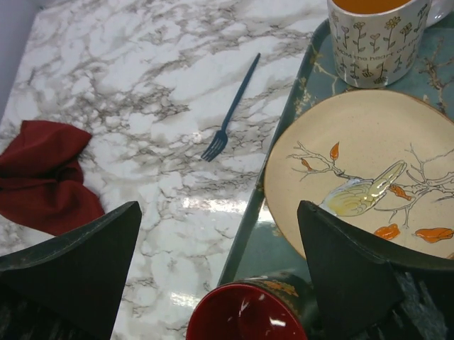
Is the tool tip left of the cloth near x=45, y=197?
no
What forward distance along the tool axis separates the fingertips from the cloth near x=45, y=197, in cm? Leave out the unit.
17.7
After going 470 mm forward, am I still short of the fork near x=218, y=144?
no
